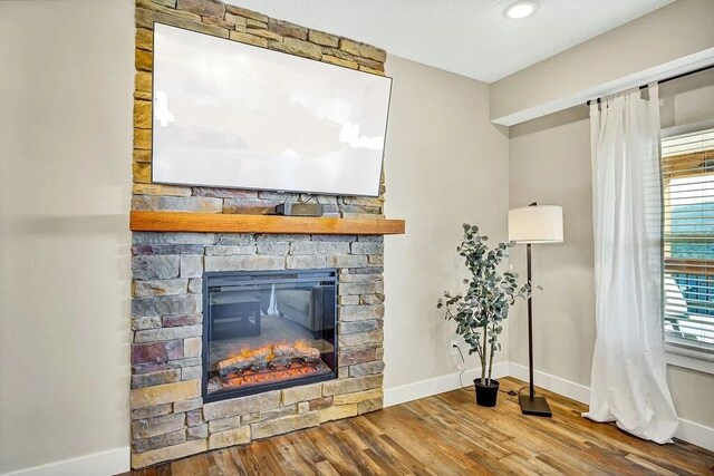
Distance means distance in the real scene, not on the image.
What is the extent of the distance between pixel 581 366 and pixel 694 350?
2.62 ft

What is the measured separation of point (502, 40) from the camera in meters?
2.82

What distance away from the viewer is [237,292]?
8.39 feet

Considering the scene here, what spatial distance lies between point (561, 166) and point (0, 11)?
3.75 metres

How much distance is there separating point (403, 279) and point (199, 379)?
63.5 inches

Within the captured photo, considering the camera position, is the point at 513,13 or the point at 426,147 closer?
the point at 513,13

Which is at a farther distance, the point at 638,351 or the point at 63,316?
the point at 638,351

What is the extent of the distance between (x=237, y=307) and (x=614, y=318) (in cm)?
257

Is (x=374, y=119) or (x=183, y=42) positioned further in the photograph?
(x=374, y=119)

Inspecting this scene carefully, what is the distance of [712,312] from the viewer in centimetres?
244

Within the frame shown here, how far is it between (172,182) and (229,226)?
413mm

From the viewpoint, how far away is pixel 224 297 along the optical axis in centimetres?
253

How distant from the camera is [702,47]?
7.40ft

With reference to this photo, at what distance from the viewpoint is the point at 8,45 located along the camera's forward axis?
1969 millimetres

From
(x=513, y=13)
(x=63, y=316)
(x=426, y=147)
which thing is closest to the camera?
(x=63, y=316)

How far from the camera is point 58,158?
2.07 meters

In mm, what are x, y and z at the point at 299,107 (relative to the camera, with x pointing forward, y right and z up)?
(2559, -370, 841)

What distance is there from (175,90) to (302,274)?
1.35 metres

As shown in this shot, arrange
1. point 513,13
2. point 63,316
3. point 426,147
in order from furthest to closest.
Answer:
1. point 426,147
2. point 513,13
3. point 63,316

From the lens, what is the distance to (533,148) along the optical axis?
355 cm

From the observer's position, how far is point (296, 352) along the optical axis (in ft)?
9.16

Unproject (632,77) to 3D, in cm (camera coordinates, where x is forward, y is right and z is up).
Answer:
(262, 181, 106)

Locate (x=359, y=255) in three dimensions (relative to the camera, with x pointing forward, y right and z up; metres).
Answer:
(2.93, 0.02, -0.13)
